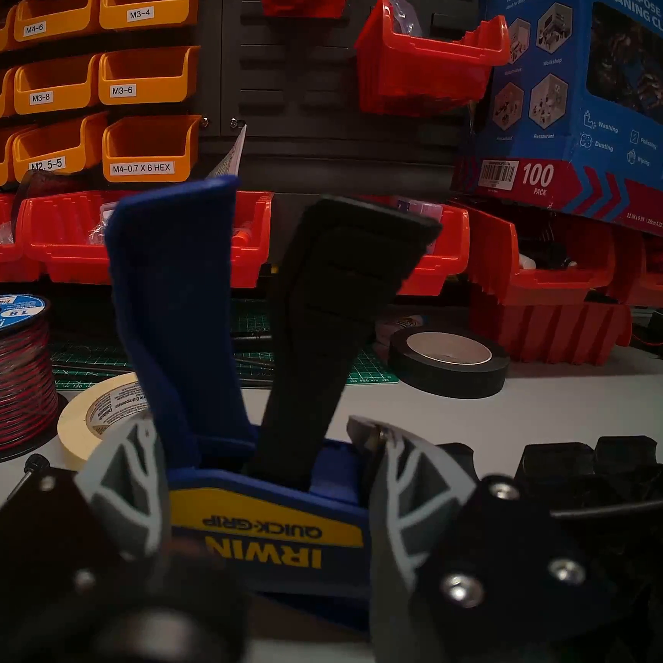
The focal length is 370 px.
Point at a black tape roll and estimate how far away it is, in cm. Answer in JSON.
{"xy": [448, 361], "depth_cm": 32.3}
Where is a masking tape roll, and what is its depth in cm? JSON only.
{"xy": [100, 406], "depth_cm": 24.6}
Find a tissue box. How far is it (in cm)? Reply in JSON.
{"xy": [591, 126], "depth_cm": 22.4}
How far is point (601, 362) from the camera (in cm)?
36.8
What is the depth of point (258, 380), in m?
0.324
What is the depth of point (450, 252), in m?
0.291
